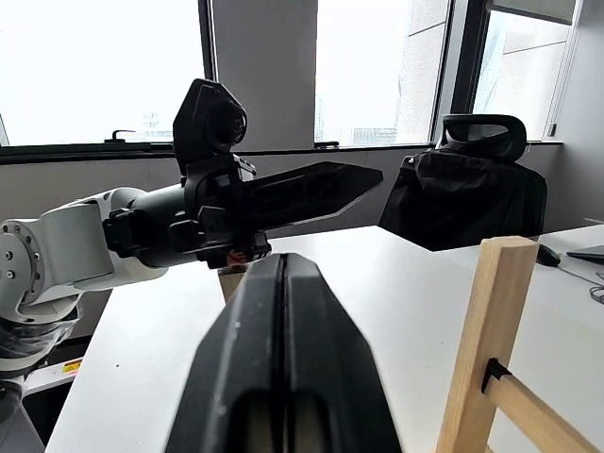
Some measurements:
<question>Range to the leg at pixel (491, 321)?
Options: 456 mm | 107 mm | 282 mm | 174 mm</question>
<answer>174 mm</answer>
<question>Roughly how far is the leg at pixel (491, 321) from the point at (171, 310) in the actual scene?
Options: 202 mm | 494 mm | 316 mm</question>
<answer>494 mm</answer>
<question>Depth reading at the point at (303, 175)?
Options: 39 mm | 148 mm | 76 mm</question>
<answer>148 mm</answer>
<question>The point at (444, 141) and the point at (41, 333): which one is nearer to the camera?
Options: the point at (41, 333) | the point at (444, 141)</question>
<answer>the point at (41, 333)</answer>
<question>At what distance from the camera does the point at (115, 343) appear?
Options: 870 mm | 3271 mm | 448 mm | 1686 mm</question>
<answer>448 mm</answer>
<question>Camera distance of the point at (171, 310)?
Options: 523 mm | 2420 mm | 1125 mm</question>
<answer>523 mm</answer>
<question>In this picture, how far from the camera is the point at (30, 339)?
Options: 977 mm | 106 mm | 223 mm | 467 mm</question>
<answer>223 mm</answer>
